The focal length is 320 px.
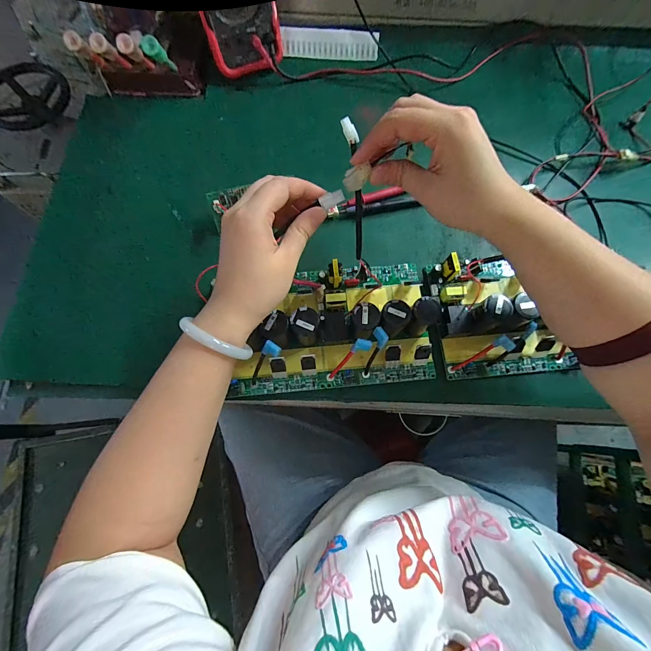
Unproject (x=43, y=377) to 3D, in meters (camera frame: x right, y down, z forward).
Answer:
(-0.318, 0.058, 0.364)

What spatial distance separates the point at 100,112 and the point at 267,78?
235 mm

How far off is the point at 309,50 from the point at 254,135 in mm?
162

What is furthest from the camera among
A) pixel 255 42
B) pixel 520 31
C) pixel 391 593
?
pixel 520 31

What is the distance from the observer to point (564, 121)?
17.94 inches

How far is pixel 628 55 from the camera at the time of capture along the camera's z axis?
48.4 cm

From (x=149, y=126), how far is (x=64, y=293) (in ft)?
0.839

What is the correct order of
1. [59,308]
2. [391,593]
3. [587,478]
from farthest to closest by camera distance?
[587,478], [59,308], [391,593]

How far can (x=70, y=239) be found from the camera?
37.8cm

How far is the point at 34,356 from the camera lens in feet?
1.177

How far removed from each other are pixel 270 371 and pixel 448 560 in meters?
0.223

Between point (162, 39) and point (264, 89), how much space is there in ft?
0.496

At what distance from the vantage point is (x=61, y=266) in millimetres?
369

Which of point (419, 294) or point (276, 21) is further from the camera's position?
point (276, 21)

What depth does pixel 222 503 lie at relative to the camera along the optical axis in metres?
0.825

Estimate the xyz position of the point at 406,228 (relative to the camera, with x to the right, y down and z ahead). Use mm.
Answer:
(103, -123, 410)

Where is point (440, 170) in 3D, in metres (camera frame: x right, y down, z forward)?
(0.086, -0.116, 0.241)

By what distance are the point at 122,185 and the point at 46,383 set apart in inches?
10.12

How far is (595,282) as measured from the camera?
233mm

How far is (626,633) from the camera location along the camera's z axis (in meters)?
0.174

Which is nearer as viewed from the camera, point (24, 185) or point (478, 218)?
point (478, 218)

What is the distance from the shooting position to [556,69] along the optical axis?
47.1 centimetres

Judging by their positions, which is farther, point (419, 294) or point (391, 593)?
point (419, 294)
